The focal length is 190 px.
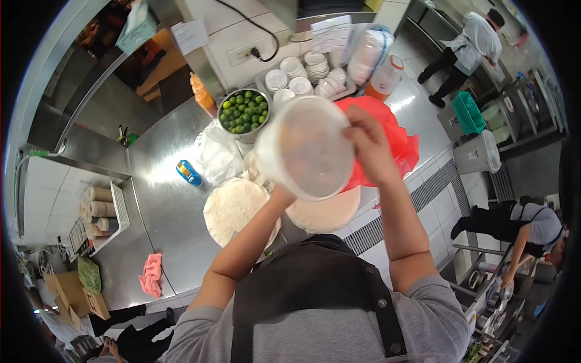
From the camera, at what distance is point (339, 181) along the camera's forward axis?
0.835 feet

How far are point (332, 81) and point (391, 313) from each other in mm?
672

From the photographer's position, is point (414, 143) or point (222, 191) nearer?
point (414, 143)

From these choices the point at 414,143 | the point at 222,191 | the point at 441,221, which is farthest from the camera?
the point at 441,221

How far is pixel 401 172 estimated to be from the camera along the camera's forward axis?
46.9cm

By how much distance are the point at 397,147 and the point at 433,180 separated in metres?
1.680

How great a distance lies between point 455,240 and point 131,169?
9.352 feet

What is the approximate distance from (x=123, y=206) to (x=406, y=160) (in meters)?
1.132

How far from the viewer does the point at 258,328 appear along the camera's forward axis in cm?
18.5

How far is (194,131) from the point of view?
0.670 meters

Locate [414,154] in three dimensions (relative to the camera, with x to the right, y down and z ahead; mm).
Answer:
(341, -75, 427)

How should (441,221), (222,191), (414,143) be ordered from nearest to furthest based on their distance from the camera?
1. (414,143)
2. (222,191)
3. (441,221)

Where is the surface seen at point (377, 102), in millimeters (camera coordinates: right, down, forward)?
(269, -248, 495)

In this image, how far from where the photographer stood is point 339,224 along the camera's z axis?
581 mm

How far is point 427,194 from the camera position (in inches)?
60.64

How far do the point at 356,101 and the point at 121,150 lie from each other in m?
1.091

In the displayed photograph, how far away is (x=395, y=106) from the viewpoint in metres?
2.247

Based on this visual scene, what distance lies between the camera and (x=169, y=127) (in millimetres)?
675

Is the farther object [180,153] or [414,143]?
[180,153]

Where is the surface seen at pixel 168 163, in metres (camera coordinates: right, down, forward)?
(-0.513, -0.080, 0.654)

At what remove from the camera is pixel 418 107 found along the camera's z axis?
188.8 centimetres

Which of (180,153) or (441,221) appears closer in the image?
(180,153)

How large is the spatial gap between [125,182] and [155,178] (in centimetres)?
23.3
